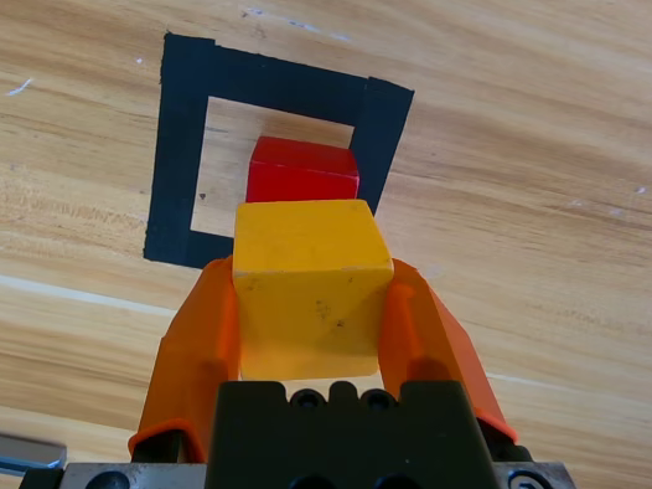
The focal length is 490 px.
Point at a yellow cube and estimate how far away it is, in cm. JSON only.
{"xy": [310, 260], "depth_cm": 12.6}
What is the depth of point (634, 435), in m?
0.277
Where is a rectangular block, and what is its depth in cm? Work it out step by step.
Location: (289, 170)
Endpoints: (249, 169), (356, 169)
Apparent size = 356 - 249 = 107 px
Actual size: about 4.0 cm
Distance = focal length * actual size / apparent size = 490 * 4.0 / 107 = 18.3 cm
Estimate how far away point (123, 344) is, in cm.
26.0
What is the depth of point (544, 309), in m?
0.242
